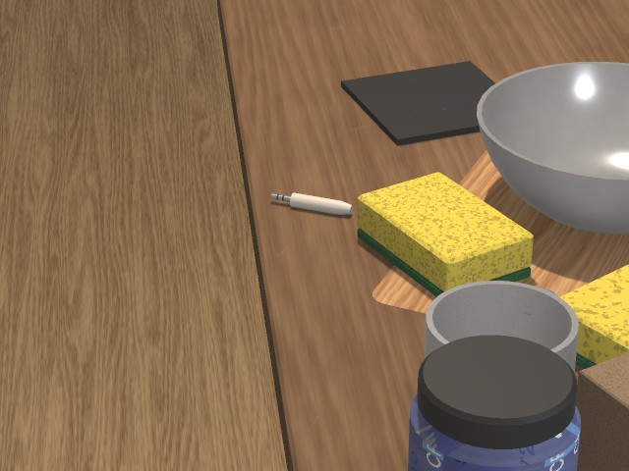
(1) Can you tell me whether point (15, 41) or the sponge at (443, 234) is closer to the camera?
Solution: sponge at (443, 234)
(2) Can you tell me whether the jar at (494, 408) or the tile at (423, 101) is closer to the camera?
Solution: jar
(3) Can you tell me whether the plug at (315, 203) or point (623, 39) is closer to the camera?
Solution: plug at (315, 203)
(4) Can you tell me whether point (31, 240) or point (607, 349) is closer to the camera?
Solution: point (607, 349)
